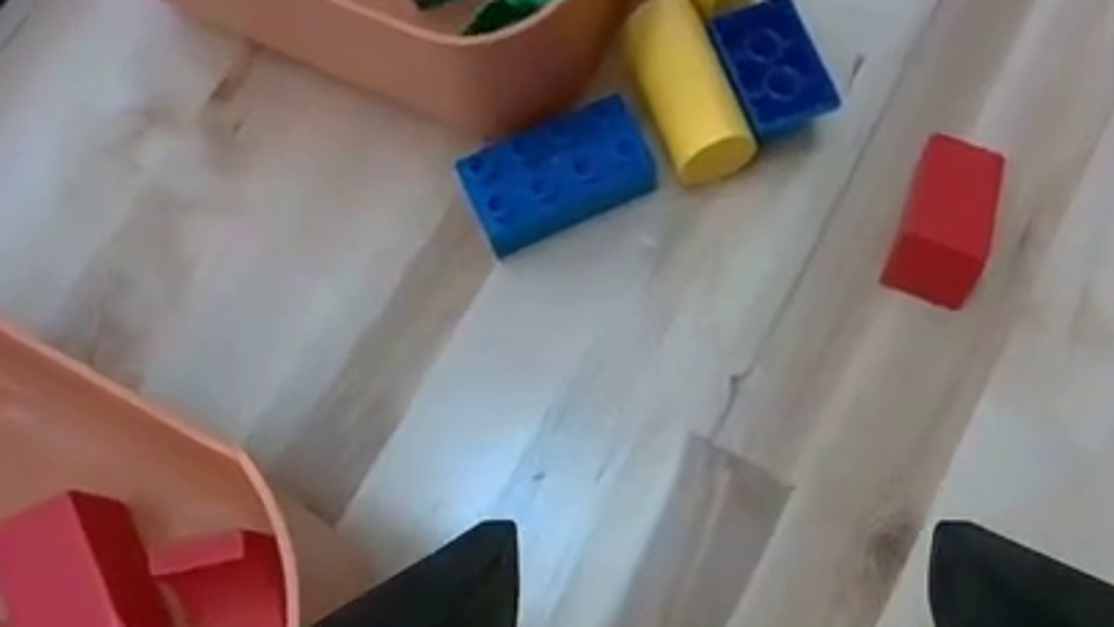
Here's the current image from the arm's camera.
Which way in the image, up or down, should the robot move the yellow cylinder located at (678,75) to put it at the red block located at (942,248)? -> down
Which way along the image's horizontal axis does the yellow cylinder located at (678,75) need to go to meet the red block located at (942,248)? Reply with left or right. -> right
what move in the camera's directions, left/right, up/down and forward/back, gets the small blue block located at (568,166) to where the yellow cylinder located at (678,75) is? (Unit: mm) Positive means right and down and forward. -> (38, -32, 0)
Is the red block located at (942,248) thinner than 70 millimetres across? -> Yes
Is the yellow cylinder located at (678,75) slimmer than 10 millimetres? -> No
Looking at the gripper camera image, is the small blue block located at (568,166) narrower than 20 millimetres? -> No
